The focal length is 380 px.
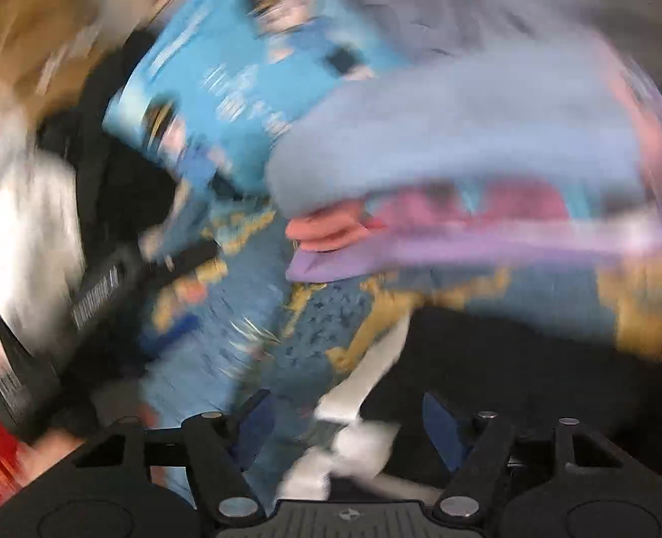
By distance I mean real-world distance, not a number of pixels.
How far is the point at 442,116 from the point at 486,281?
0.407 feet

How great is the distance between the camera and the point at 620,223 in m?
0.188

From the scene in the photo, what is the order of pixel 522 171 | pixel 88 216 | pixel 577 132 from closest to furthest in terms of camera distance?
pixel 577 132, pixel 522 171, pixel 88 216

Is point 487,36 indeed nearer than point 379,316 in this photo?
No

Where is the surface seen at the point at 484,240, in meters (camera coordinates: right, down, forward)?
(0.109, -0.022, 0.252)

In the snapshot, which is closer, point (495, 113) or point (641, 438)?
point (641, 438)

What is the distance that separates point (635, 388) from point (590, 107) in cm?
16.7

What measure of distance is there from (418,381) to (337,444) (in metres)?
0.074

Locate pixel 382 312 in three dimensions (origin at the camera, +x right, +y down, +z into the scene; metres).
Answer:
(0.041, 0.035, 0.297)

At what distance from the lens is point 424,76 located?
30.1cm

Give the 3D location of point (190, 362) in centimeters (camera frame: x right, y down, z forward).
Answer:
(-16.9, 10.8, 41.5)

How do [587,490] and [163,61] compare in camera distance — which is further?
[163,61]

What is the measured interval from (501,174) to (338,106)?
0.188 meters

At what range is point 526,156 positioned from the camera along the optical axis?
20.0 cm

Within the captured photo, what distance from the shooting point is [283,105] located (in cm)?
47.6

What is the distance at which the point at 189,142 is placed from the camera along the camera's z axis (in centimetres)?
52.1

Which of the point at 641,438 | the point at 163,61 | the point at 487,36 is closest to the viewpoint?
the point at 641,438

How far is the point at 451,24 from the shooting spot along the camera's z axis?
444mm

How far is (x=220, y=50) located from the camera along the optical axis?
45.8 centimetres

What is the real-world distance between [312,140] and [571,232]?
0.217 meters

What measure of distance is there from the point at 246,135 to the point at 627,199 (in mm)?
459

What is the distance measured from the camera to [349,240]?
13.76 inches

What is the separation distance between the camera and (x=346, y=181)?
287mm
